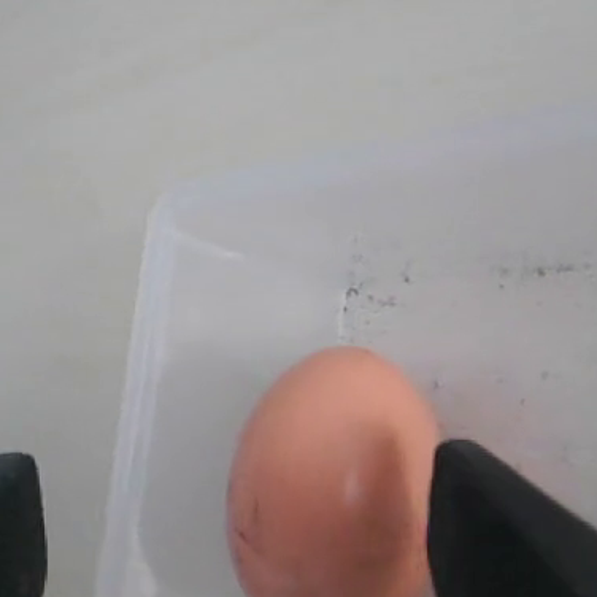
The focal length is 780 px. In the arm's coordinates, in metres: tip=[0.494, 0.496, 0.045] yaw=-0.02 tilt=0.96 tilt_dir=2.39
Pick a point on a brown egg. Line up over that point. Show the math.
Brown egg: pixel (332, 467)
Going straight down, the gripper lands at: (328, 506)
Offset right in the picture ≈ 0.000 m
Offset up in the picture ≈ 0.007 m
Picture right, in the arm's axes = (cos(yaw), sin(yaw)) = (cos(-0.02), sin(-0.02)) = (1.000, -0.020)
Picture up, in the arm's axes = (-sin(yaw), cos(yaw)) = (0.020, 1.000)
Move = offset right × picture right + offset up × picture up = 0.000 × (1.000, -0.020) + 0.007 × (0.020, 1.000) = (0.000, 0.007) m
Goal = tip + move = (0.494, 0.496) + (0.000, 0.007) = (0.494, 0.503) m
Distance to move = √(0.000² + 0.007²) = 0.007 m
Lined up before moving (within 0.02 m)? 0.007 < 0.02, so yes
